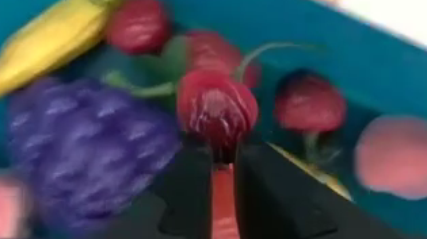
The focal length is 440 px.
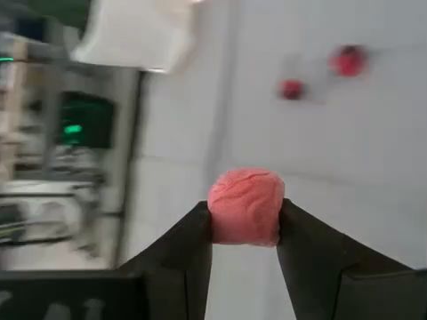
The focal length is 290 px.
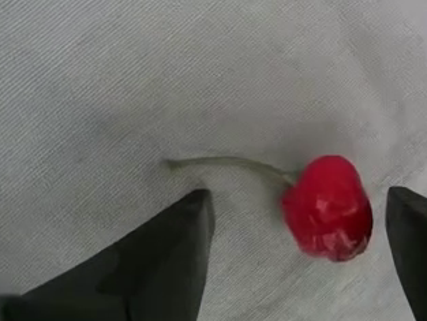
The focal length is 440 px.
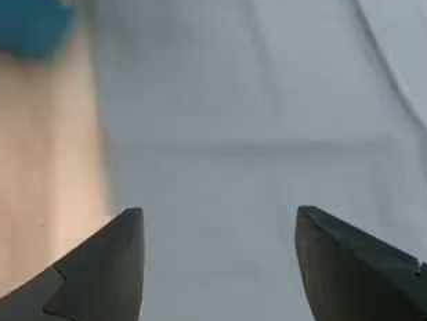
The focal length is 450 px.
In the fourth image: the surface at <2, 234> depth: 0.227 metres
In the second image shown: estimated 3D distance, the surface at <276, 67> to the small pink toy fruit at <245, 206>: 0.244 metres
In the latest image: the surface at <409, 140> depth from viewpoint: 0.366 metres
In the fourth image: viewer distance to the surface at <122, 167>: 0.270 metres
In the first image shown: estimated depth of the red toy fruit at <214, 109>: 0.113 metres
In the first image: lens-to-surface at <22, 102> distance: 0.134 metres
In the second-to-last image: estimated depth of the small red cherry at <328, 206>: 0.095 metres
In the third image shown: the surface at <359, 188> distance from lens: 0.098 metres
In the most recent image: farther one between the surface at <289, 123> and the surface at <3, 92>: the surface at <289, 123>
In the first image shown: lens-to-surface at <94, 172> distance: 0.127 metres
